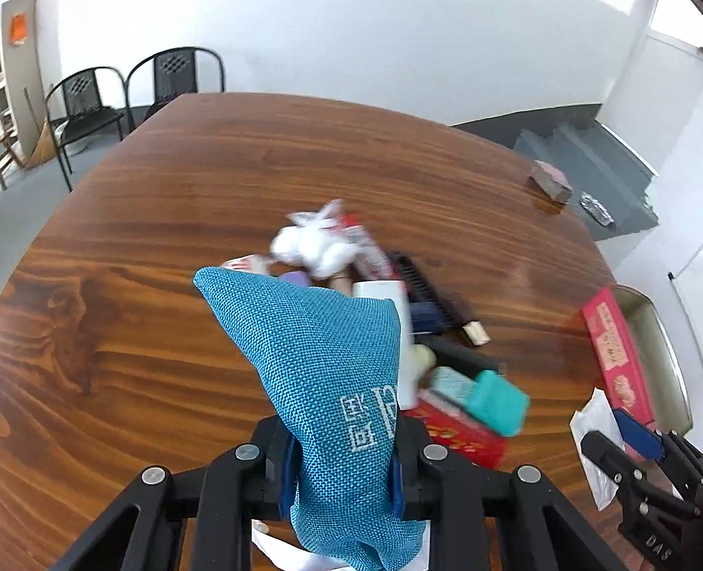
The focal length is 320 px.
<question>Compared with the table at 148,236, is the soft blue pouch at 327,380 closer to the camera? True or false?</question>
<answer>True.</answer>
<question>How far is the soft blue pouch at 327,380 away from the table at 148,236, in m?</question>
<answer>0.316 meters.</answer>
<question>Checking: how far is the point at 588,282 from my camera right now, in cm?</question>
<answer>42.1 centimeters.</answer>
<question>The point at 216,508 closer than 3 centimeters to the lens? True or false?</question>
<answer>False.</answer>
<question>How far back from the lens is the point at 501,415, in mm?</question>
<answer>207 millimeters.</answer>
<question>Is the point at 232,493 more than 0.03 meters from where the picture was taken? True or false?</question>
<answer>True.</answer>
